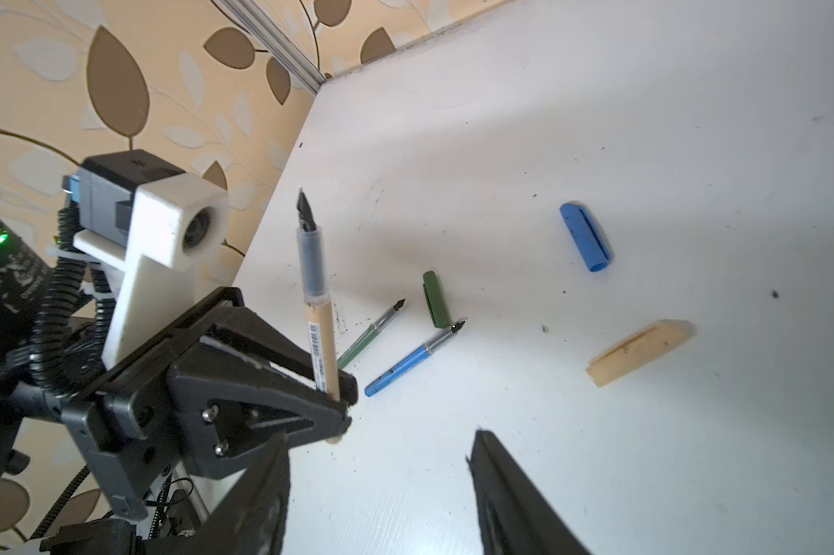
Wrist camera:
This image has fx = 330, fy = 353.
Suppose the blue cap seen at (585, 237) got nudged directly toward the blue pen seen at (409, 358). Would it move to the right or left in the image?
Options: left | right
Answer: left
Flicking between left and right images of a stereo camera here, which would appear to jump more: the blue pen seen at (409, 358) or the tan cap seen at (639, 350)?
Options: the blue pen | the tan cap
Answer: the tan cap
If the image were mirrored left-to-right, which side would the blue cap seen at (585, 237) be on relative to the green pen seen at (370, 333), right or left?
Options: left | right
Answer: left
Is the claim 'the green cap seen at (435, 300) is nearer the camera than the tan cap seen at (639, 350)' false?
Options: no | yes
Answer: yes
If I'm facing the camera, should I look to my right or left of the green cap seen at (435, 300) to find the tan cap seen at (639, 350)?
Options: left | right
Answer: left
